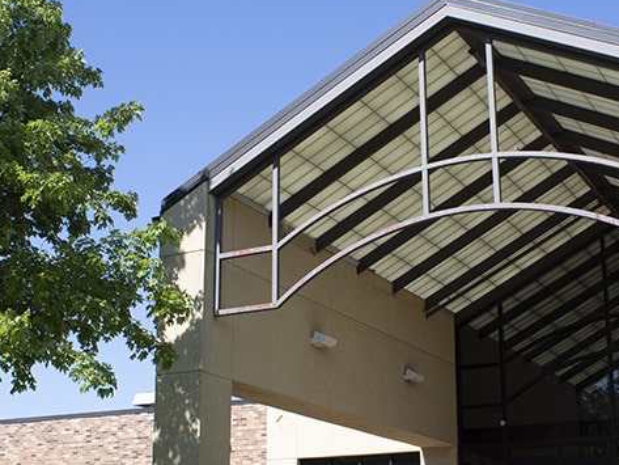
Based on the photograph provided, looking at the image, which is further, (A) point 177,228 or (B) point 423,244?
(B) point 423,244

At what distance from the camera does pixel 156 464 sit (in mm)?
17140

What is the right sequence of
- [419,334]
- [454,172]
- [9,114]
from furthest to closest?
[419,334] > [454,172] > [9,114]

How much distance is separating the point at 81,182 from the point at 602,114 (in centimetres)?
955

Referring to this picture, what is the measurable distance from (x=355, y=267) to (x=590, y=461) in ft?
24.2

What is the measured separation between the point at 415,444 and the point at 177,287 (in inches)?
418

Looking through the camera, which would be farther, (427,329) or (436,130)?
(427,329)

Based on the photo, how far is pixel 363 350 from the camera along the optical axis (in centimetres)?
2286

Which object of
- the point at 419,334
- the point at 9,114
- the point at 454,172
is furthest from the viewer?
the point at 419,334

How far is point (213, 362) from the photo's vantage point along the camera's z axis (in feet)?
57.7

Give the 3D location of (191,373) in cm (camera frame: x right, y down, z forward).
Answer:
(-183, 219, 1718)

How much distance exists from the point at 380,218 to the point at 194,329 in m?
5.85

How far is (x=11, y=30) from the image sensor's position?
14.9 metres

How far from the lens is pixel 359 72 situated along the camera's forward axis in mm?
17574

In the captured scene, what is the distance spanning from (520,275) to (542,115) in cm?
716

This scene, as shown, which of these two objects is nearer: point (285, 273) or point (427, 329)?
point (285, 273)

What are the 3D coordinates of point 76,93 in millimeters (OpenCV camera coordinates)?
(-3414, -2032, 16319)

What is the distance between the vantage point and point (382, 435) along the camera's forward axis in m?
24.6

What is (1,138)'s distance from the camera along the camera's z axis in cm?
1406

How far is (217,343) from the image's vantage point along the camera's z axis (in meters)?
17.8

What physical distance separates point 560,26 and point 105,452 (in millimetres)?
17654

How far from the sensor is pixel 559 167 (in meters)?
23.5

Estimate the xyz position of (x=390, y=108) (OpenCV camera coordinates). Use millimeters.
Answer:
(1369, -2094, 18735)
